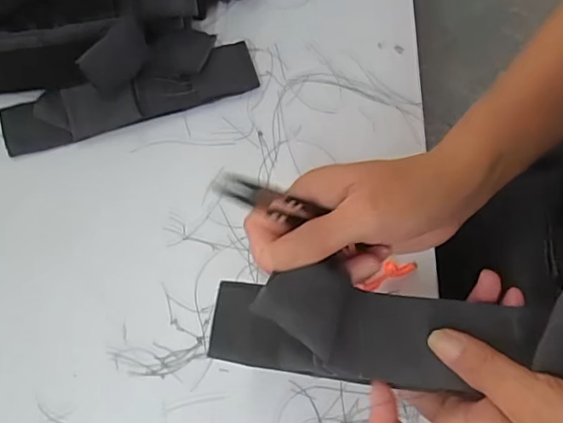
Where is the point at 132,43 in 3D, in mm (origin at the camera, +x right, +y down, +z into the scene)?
(-112, -127, 386)

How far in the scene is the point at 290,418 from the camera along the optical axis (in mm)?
326

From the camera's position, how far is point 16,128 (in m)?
0.40

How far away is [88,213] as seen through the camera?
37.9 centimetres

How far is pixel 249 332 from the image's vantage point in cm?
26.0

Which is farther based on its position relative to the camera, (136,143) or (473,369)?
(136,143)

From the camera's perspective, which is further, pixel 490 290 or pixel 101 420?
pixel 101 420

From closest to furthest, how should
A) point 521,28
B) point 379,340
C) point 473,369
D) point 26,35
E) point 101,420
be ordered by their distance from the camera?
point 473,369
point 379,340
point 101,420
point 26,35
point 521,28

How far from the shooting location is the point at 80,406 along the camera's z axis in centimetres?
33.3

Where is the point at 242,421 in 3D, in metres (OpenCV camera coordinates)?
(-0.025, 0.135, 0.327)

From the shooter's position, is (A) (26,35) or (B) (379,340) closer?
(B) (379,340)

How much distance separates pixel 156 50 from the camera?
0.41 metres

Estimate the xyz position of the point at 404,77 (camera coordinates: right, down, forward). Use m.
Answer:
(0.103, -0.113, 0.421)

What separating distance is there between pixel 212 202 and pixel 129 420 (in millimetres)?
157

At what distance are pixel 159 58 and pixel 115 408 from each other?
260 mm

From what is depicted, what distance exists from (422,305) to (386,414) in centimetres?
5.7

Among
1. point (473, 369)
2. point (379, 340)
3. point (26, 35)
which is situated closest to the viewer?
point (473, 369)

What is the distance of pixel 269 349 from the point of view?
0.839 ft

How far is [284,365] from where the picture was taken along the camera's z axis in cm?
25.5

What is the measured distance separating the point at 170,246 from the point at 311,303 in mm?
164

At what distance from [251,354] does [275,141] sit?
0.635 feet

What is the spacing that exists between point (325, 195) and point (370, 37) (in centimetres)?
24.4

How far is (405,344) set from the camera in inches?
10.15
